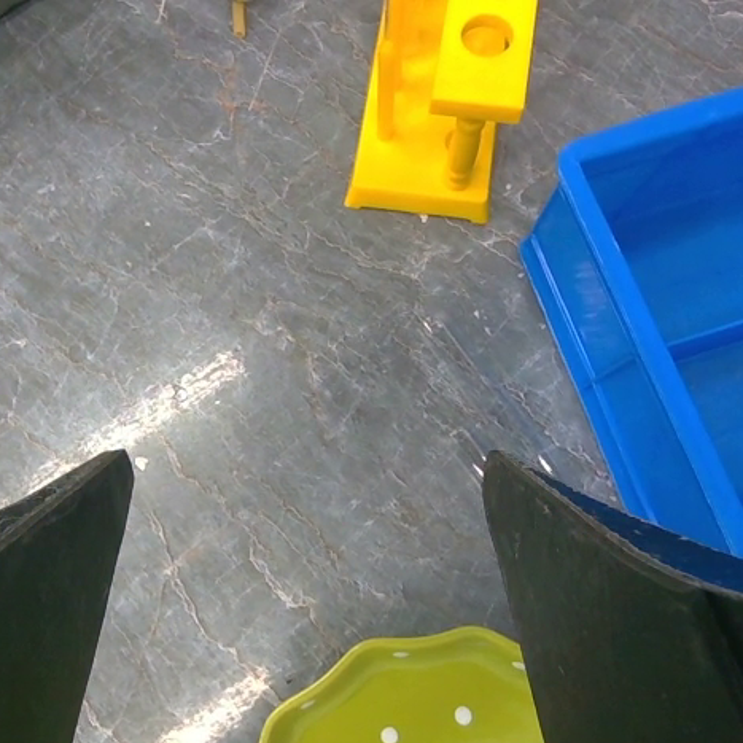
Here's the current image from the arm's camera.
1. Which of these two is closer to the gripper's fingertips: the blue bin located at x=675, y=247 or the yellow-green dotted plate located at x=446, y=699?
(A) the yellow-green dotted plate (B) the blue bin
A
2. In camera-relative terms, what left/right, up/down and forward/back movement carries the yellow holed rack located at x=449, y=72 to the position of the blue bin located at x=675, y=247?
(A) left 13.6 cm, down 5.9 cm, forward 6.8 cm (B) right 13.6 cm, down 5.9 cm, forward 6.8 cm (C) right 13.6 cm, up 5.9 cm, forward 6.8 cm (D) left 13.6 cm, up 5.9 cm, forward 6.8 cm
B
